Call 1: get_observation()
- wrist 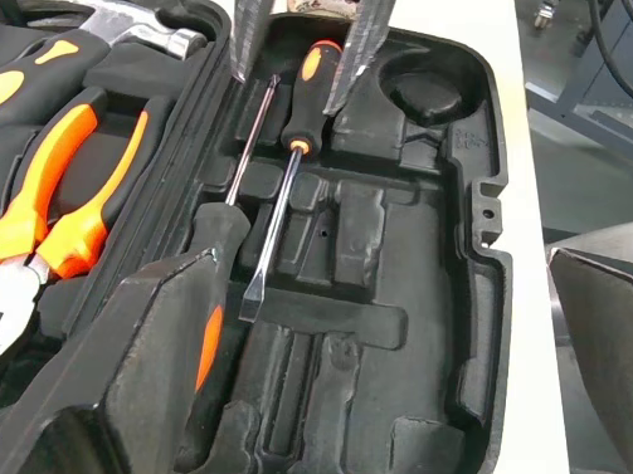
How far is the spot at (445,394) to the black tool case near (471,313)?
1.3 in
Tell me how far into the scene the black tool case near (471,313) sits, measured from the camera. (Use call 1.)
7.5 in
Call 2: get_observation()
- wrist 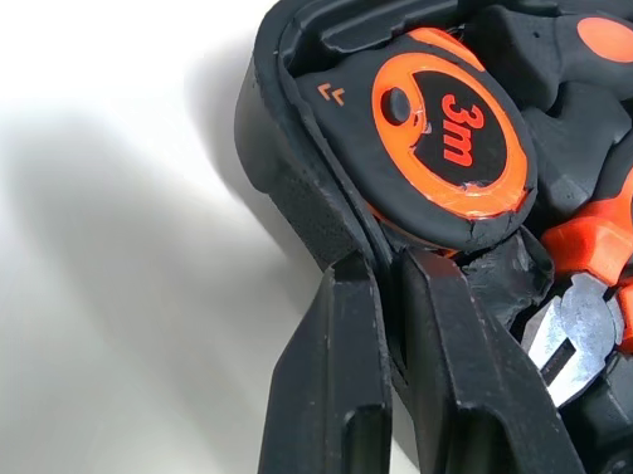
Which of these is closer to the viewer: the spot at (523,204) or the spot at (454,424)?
the spot at (454,424)
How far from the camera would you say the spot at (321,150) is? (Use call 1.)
9.8 in
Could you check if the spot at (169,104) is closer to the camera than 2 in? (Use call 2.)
no
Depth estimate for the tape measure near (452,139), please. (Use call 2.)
4.4 in
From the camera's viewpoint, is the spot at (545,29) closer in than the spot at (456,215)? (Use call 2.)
no
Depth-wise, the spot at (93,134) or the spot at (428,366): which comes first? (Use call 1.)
the spot at (428,366)
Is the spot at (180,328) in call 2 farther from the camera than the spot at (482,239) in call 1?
no
